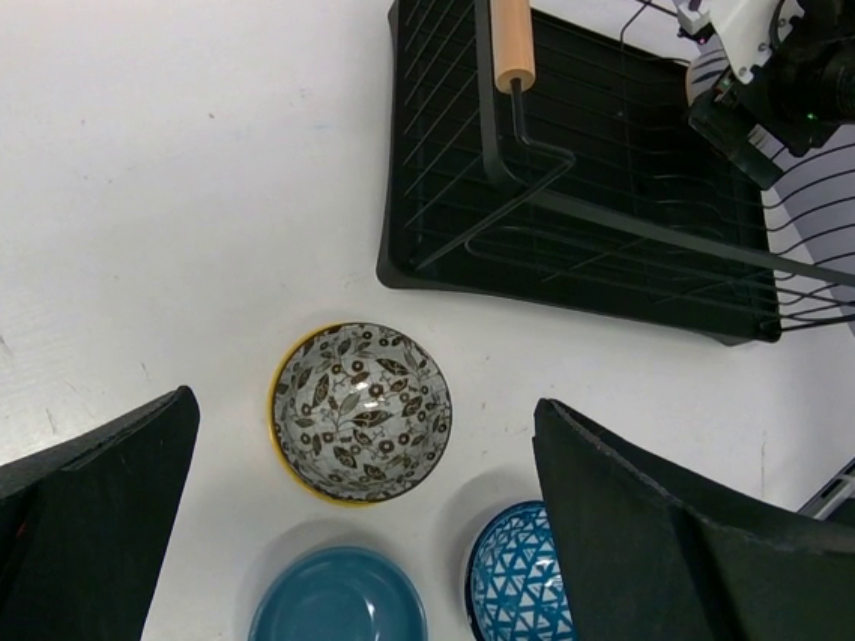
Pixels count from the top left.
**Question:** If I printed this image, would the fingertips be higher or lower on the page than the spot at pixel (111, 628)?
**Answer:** higher

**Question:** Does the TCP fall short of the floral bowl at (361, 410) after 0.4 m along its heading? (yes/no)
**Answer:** no

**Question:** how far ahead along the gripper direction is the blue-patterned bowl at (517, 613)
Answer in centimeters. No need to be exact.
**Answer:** 3 cm

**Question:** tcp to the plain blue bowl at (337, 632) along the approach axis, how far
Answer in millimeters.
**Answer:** 17 mm

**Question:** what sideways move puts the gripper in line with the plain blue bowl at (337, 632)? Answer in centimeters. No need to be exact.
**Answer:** 3 cm left

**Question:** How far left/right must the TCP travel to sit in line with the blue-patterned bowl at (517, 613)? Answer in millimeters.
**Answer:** 94 mm right

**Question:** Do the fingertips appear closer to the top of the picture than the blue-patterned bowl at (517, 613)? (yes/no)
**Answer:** yes

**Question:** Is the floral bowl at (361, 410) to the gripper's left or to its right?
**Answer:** left

